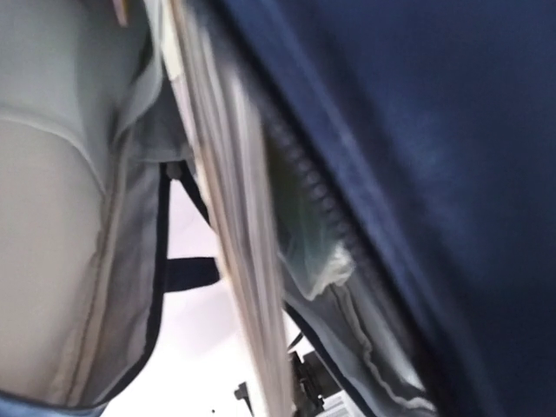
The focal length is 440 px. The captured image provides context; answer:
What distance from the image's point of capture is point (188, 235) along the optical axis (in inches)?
26.07
